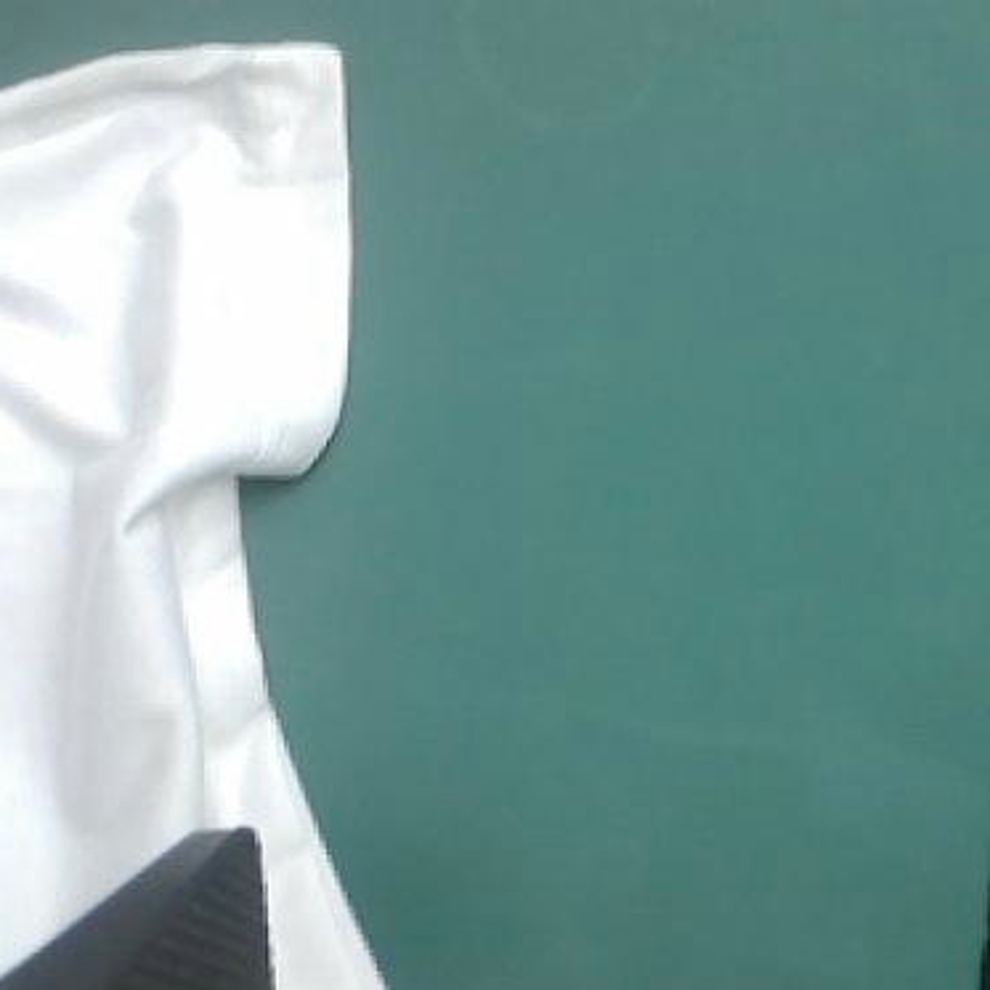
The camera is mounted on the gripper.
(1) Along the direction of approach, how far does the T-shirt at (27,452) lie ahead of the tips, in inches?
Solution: I'd say 8.7 inches.
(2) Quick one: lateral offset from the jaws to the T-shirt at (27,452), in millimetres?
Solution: Best guess: 149 millimetres left.
